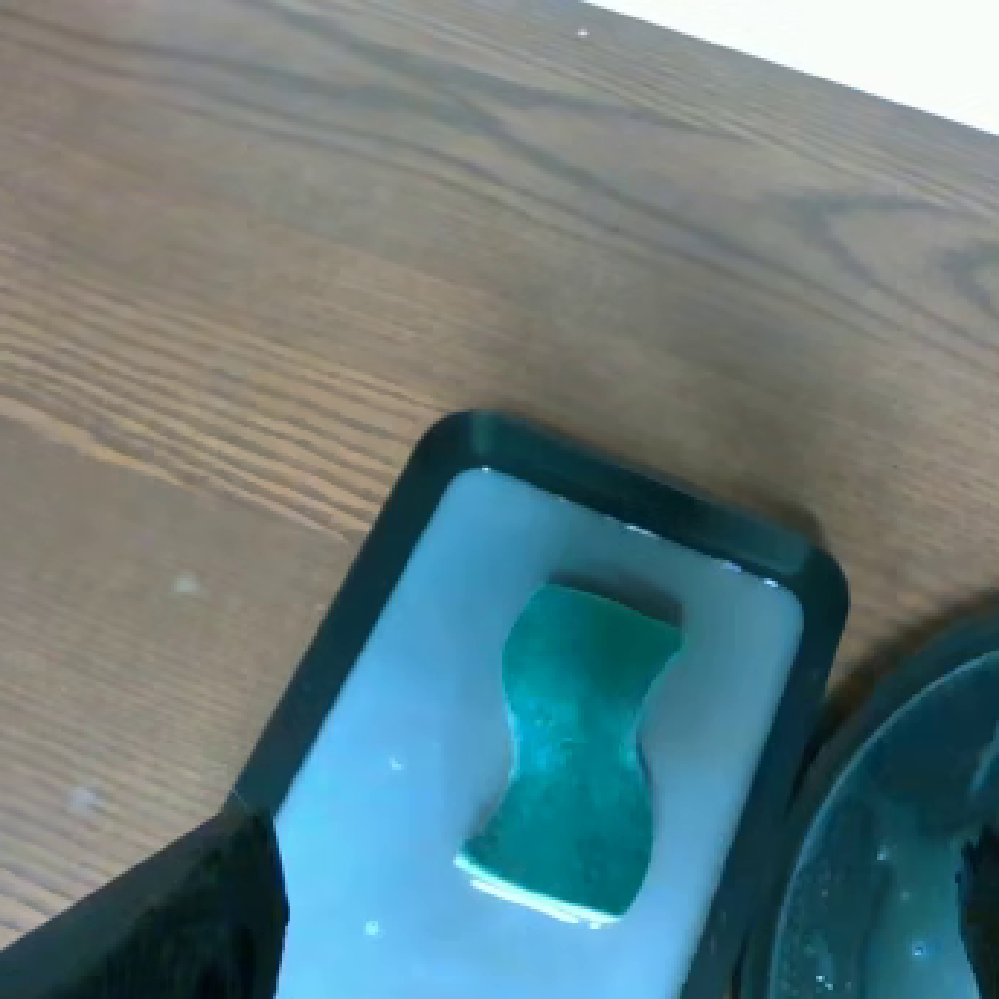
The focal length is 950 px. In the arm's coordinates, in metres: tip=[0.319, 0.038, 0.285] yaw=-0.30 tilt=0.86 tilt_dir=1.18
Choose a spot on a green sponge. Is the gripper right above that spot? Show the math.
Green sponge: at (556, 855)
Where the gripper would land: (544, 899)
Gap right in the picture ~ 0.004 m
Gap up in the picture ~ 0.015 m
Picture right, in the arm's axes = (cos(yaw), sin(yaw)) = (cos(-0.30), sin(-0.30)) = (0.955, -0.296)
Picture up, in the arm's axes = (-sin(yaw), cos(yaw)) = (0.296, 0.955)
Move = gap right * picture right + gap up * picture up = 0.004 * (0.955, -0.296) + 0.015 * (0.296, 0.955) = (0.008, 0.013) m
Goal = tip + move = (0.319, 0.038) + (0.008, 0.013) = (0.327, 0.051) m
Length of the move = sqrt(0.008**2 + 0.013**2) = 0.015 m
Lined up (within 0.02 m)? 0.015 < 0.02, so yes
